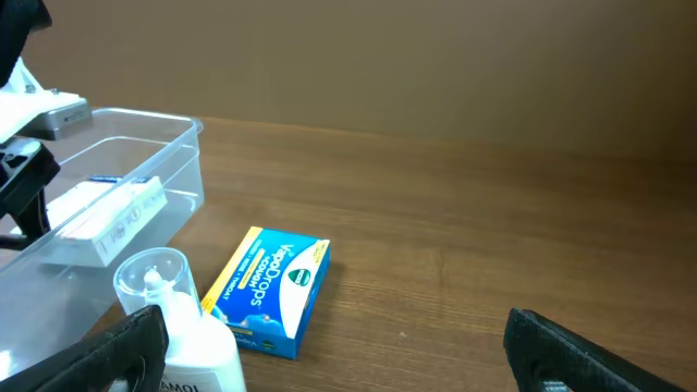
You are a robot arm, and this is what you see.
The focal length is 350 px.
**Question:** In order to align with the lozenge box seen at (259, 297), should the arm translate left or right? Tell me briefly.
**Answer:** Left.

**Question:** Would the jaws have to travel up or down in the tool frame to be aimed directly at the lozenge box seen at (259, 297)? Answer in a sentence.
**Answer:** It's down in the gripper's frame.

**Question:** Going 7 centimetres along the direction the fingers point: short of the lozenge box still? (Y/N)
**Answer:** Y

